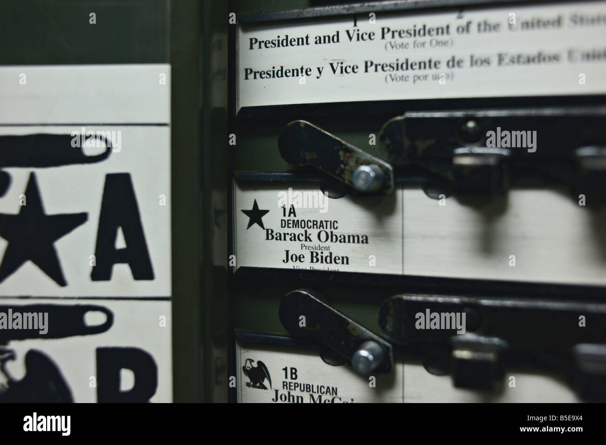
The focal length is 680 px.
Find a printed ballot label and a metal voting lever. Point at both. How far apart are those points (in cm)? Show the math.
Printed ballot label: pixel (317, 230), depth ≈ 17.7 cm
Metal voting lever: pixel (334, 158), depth ≈ 17.1 cm
Gap across the image ≈ 1.9 cm
Depth gap = 17.7 − 17.1 = 0.6 cm
Straight-line distance = √(gap across the image² + depth gap²) = √(1.9² + 0.6²) = 2.0 cm
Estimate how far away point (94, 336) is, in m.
0.171
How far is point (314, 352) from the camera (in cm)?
17.8
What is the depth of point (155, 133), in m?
0.167
